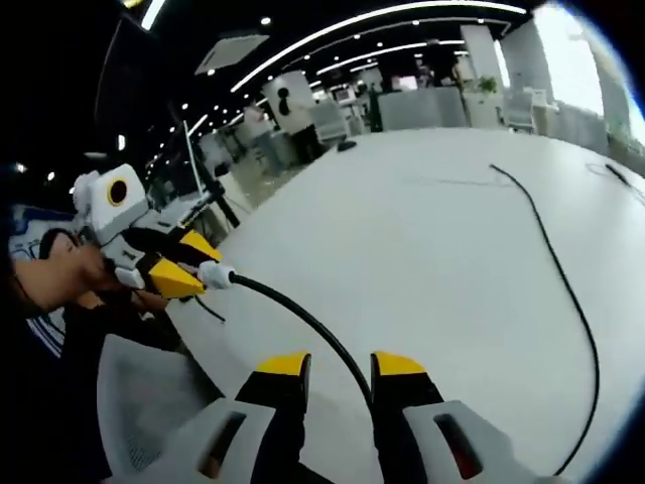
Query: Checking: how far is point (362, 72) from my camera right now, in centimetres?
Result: About 392.8 cm.
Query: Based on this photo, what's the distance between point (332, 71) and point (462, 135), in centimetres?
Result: About 322.3 cm, straight-line.
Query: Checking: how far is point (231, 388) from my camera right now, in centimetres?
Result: 23.1 cm or so.
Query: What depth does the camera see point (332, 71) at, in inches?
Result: Around 103.2 in.
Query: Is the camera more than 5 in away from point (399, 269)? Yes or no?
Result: yes
